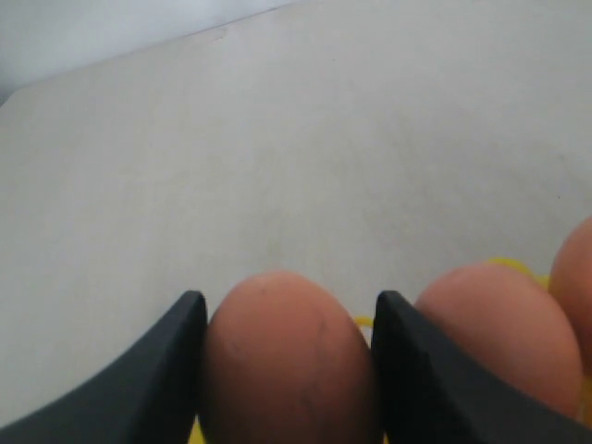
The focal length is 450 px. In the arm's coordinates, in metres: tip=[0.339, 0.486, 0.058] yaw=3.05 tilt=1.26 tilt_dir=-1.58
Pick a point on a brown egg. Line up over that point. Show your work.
Brown egg: at (289, 375)
Spot straight below the gripper: (292, 324)
Error right in the picture ≈ 0.003 m
Error up in the picture ≈ -0.026 m
Picture right, in the arm's axes = (cos(yaw), sin(yaw)) = (cos(3.05), sin(3.05)) = (-0.996, 0.091)
Picture up, in the arm's axes = (-sin(yaw), cos(yaw)) = (-0.091, -0.996)
Move = error right × picture right + error up × picture up = 0.003 × (-0.996, 0.091) + (-0.026) × (-0.091, -0.996) = (-0.001, 0.026) m
Target = tip + move = (0.339, 0.486) + (-0.001, 0.026) = (0.338, 0.512) m
Distance to move = √((-0.001)² + 0.026²) = 0.026 m
Lined up before moving (within 0.02 m)? 0.026 ≥ 0.02, so no
